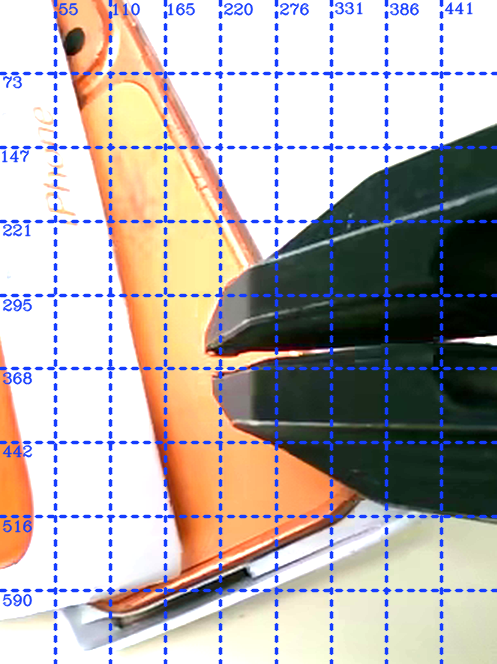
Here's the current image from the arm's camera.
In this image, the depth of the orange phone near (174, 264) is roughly 14.1 centimetres.
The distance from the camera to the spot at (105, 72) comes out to 15.9 centimetres.
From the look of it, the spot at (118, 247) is 14.9 centimetres from the camera.
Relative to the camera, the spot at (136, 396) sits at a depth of 13.1 centimetres.
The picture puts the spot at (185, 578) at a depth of 12.9 centimetres.
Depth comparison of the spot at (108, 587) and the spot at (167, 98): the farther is the spot at (167, 98).
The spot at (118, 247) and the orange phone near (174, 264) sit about 1.7 centimetres from each other.
